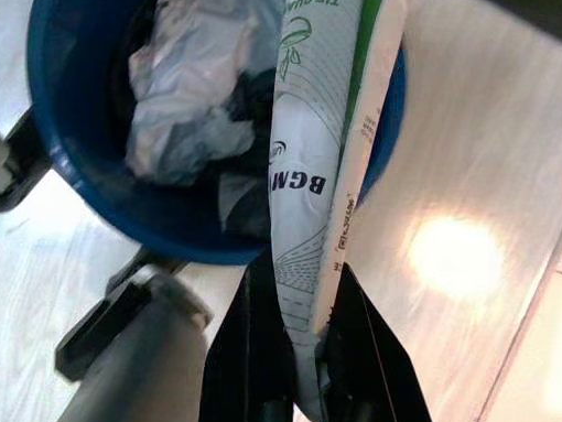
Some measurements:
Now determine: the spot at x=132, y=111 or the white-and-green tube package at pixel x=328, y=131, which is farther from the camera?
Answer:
the spot at x=132, y=111
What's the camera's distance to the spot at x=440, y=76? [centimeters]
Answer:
roughly 65.6 centimeters
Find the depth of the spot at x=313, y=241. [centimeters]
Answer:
roughly 7.1 centimeters
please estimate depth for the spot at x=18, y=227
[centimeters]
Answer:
roughly 58.7 centimeters
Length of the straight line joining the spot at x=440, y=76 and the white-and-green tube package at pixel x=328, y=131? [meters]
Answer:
roughly 0.650 meters
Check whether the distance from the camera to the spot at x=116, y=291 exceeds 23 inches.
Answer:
no
